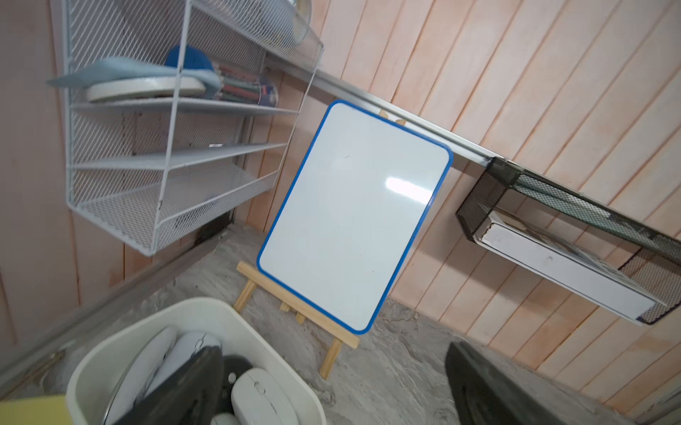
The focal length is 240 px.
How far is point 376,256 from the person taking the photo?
14.02 inches

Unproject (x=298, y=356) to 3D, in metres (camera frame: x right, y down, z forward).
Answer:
(-0.057, 0.207, 0.379)

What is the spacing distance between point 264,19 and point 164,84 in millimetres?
151

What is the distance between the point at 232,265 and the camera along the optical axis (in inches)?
19.18

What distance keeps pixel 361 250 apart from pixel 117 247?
1.297 feet

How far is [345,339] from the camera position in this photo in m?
0.336

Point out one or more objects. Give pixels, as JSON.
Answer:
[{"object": "mouse", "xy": [259, 399]}]

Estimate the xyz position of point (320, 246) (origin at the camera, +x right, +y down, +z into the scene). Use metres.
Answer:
(-0.023, 0.042, 0.373)

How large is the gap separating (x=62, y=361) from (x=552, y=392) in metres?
0.860

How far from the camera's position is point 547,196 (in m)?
0.348

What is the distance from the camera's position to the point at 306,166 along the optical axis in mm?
381

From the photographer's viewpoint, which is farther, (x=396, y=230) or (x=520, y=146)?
(x=520, y=146)

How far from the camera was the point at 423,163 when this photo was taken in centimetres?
34.1

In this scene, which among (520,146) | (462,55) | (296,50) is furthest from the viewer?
(520,146)

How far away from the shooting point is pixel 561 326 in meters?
0.556

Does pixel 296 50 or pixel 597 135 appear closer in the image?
pixel 296 50

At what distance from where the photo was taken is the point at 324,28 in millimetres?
458

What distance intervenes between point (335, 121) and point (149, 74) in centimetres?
22.8
